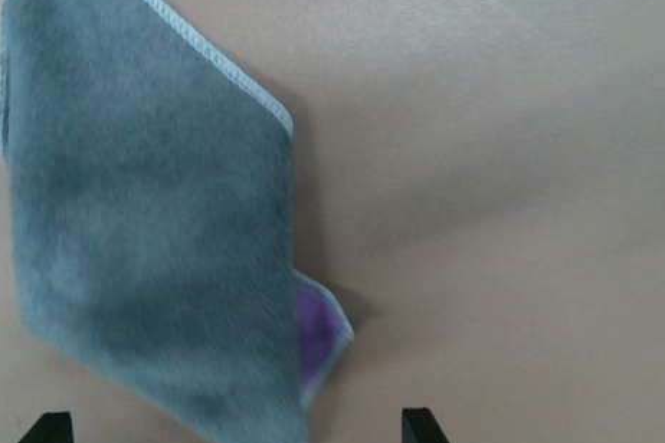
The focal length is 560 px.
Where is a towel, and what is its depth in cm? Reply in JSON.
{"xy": [147, 153], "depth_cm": 24.2}
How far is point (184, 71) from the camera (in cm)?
23.6
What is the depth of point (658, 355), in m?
0.239
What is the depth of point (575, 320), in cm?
23.9
